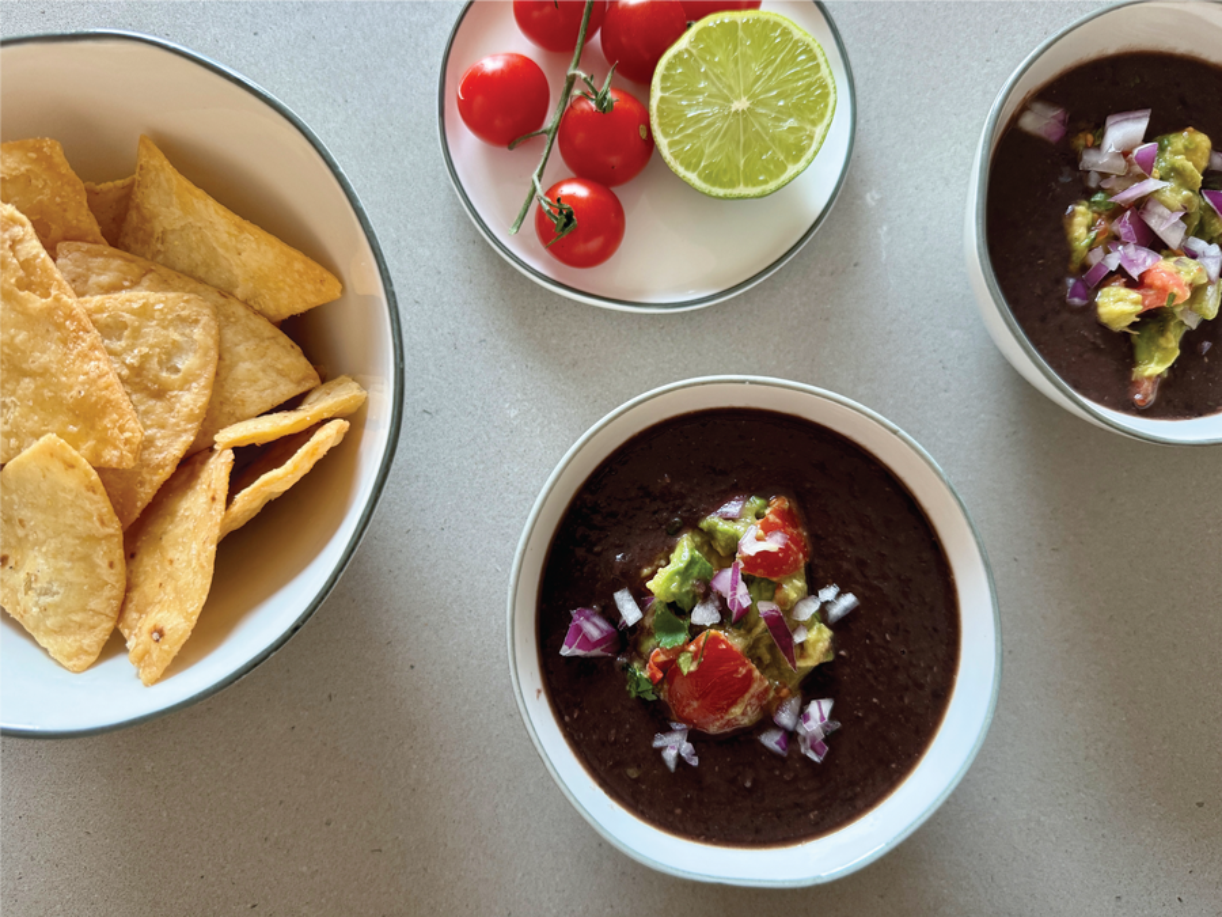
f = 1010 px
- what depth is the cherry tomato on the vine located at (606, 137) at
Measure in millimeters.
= 275
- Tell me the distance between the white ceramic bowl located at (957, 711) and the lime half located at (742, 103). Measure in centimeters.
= 17.1
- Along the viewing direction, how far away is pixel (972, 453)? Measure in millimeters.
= 291
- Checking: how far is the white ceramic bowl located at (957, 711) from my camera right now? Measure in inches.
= 10.2
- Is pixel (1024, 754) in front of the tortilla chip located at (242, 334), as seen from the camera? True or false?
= False
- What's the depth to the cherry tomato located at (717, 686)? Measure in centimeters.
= 24.6
